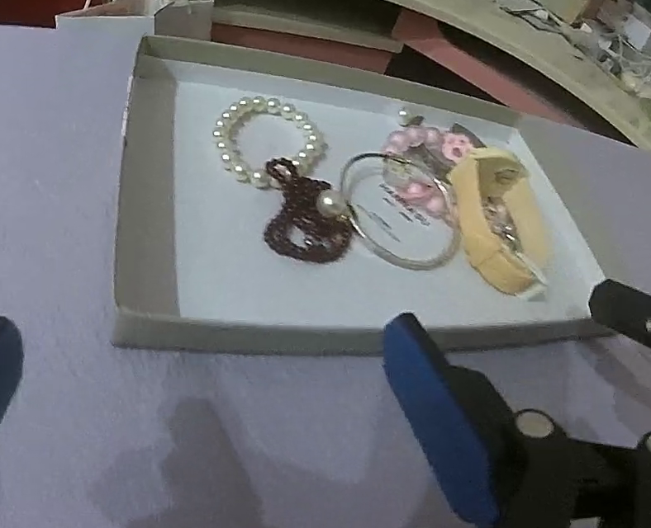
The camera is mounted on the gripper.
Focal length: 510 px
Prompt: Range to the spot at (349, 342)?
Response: It's 7.7in away.

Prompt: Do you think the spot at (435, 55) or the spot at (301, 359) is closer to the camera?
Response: Looks like the spot at (301, 359).

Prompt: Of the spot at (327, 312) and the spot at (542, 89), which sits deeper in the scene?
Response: My answer is the spot at (542, 89).

